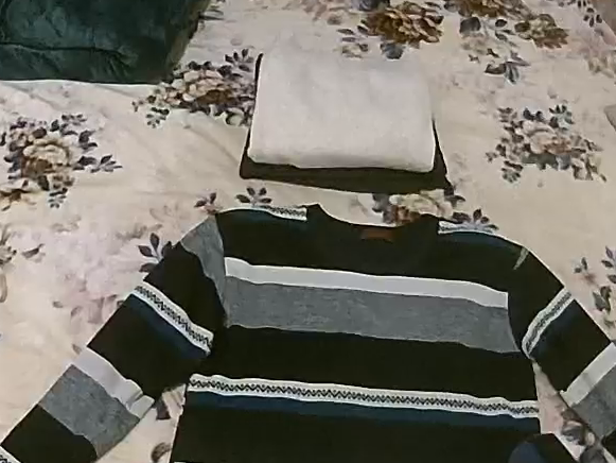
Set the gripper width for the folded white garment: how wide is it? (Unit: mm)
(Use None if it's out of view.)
258 millimeters
